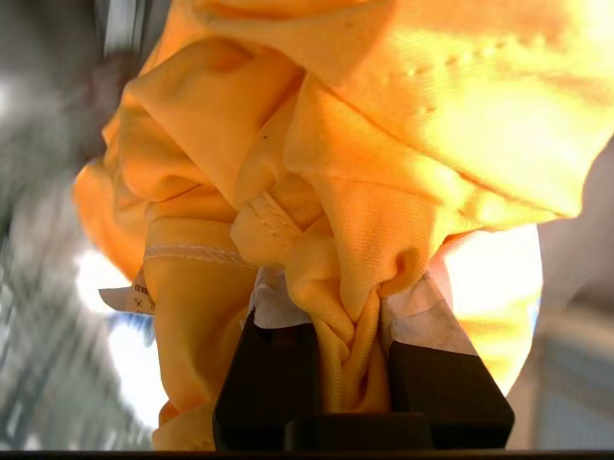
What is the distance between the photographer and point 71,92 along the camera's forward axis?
517 mm

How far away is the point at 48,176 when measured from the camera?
513mm

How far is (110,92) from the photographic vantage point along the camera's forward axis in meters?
0.536

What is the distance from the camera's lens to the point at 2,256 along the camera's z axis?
49.1 centimetres

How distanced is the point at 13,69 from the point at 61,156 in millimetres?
109

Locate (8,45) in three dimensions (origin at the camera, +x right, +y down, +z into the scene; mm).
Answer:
(-345, -213, 468)

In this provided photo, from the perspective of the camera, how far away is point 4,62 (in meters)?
0.470

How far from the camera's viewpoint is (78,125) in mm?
522

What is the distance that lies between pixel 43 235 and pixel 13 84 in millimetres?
185

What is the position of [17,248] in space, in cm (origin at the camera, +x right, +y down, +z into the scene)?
(-36.1, 2.3, 50.4)

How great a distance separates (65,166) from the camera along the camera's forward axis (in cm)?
51.9

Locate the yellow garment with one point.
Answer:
(352,192)

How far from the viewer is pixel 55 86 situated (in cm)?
50.6
